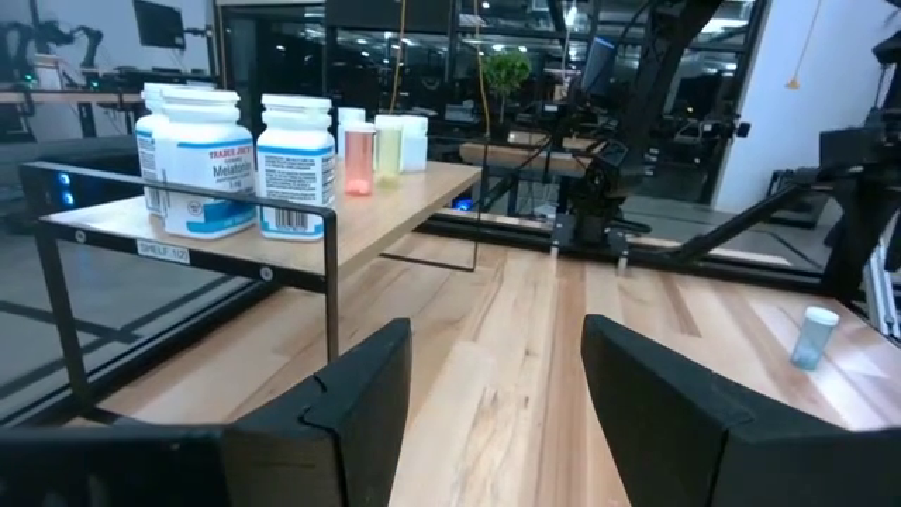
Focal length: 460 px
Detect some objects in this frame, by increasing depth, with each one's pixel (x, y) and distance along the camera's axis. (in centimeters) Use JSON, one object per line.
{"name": "white supplement bottle", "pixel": [202, 144], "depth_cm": 24.8}
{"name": "white supplement bottle", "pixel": [296, 151], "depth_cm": 25.7}
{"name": "white supplement bottle", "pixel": [145, 127], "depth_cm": 26.7}
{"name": "black metal shelf", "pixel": [48, 231], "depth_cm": 27.7}
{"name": "white supplement bottle", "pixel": [416, 127], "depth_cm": 50.8}
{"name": "green potted plant", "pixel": [504, 72], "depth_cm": 216.9}
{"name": "black computer monitor", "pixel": [161, 26], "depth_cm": 307.5}

